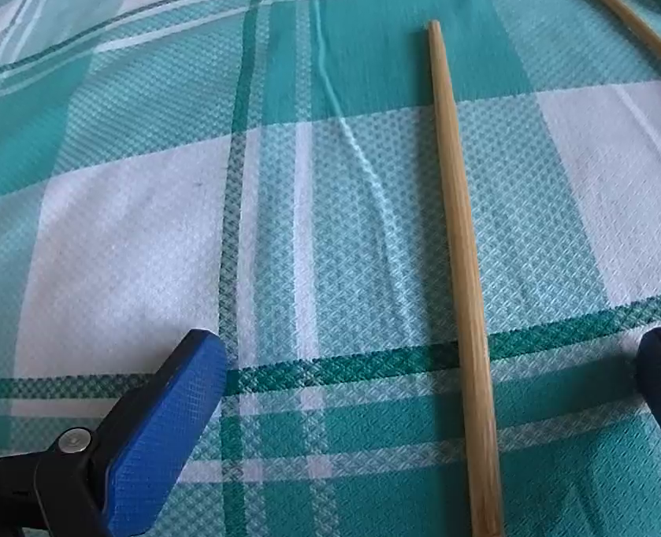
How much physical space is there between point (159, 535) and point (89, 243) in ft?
0.296

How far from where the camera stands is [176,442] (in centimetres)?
9.5

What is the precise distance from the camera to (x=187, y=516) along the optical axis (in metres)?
0.105

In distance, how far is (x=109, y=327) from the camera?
0.431 ft

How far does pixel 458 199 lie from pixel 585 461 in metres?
0.075

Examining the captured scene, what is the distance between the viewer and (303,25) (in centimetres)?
17.3

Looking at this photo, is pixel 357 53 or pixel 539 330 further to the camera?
pixel 357 53

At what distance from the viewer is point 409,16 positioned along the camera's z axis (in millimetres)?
166

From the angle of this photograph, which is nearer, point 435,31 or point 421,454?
point 421,454

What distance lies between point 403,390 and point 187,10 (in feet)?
0.610

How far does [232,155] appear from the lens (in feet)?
0.491

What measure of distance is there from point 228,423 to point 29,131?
0.518 feet

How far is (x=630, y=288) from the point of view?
0.107 m

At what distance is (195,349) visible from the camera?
4.27 inches

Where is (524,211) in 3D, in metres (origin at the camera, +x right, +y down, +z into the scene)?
(0.052, -0.015, 0.123)

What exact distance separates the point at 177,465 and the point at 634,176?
141mm

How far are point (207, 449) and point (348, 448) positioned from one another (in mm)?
35

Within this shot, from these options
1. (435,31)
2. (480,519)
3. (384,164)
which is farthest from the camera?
(435,31)

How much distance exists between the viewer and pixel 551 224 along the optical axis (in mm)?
120

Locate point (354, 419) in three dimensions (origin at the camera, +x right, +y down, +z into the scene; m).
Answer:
(0.005, 0.035, 0.109)

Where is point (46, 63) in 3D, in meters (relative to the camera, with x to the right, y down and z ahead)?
(-0.151, -0.095, 0.202)

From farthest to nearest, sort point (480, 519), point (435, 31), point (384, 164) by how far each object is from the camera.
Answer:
point (435, 31), point (384, 164), point (480, 519)
